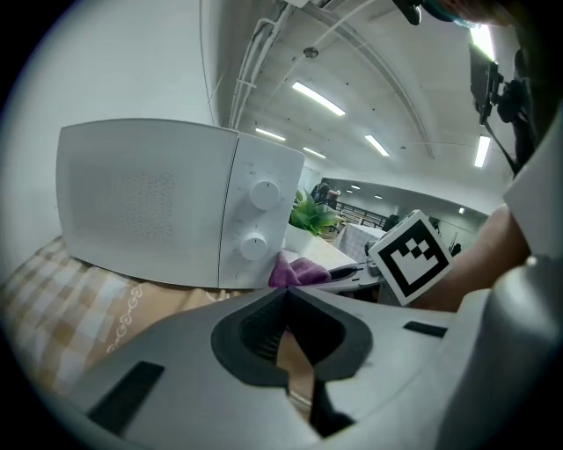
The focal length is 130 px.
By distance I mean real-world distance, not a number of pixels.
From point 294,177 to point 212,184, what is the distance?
110 mm

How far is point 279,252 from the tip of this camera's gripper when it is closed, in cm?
11.0

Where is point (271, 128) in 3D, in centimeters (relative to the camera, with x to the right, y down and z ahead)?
(-47.1, -365.0, 454.9)

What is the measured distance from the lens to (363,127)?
3.14 m

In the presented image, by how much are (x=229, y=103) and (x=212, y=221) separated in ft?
15.63

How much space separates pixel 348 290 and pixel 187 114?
205.3cm

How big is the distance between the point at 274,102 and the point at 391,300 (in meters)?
5.09

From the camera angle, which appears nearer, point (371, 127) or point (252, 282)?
point (252, 282)

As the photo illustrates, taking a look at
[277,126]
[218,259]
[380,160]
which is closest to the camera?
[218,259]

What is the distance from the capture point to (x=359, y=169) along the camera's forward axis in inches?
180.53

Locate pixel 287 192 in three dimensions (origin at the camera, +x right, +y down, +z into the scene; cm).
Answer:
(0.5, -4.3, 18.8)

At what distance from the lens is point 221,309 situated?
0.218 ft

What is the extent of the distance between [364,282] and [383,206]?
562.2 centimetres

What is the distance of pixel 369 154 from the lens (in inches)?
164.69

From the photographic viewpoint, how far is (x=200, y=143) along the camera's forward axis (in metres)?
0.13

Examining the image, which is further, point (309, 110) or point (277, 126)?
point (277, 126)

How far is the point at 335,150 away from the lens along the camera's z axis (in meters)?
4.92

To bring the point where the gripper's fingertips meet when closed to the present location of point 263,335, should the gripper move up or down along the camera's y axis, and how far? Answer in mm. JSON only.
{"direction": "down", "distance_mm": 20}

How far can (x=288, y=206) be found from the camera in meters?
0.20

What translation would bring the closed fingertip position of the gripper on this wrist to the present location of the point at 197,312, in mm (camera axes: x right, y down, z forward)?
(-58, 0, -49)

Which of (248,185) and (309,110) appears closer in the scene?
(248,185)

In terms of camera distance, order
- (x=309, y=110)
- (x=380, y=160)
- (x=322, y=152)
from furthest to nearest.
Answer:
(x=322, y=152)
(x=380, y=160)
(x=309, y=110)

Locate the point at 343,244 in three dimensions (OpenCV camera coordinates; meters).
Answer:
(0.690, 0.261, 1.439)

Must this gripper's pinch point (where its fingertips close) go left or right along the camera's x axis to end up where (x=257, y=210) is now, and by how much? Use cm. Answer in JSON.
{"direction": "left", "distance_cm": 4.4}

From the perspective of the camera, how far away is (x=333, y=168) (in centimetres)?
529.6

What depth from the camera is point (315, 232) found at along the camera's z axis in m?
0.36

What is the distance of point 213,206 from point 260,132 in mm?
5711
